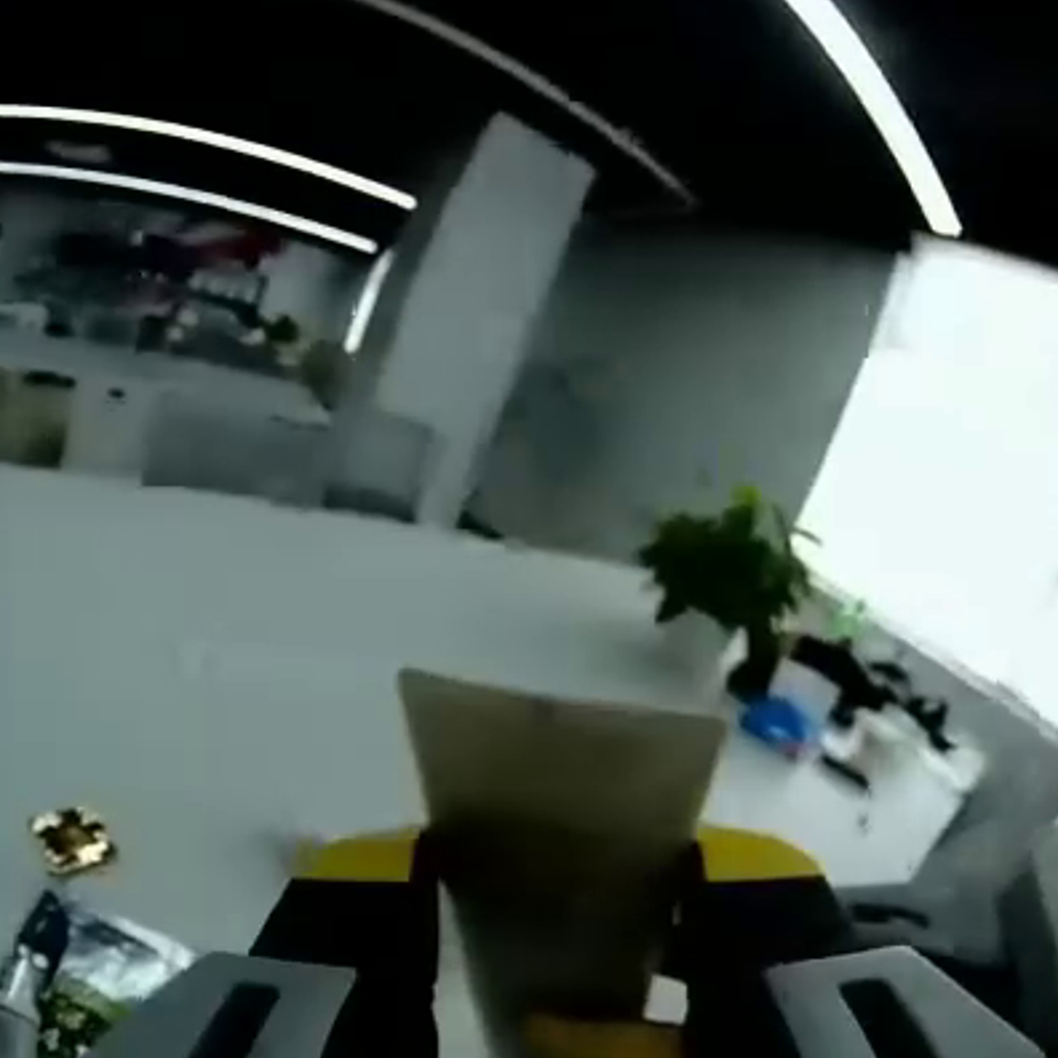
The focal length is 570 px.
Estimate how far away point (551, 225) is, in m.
2.509
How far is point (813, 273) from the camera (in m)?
2.201
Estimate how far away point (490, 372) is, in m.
2.820
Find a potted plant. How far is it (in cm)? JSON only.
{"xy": [730, 573], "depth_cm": 98.2}
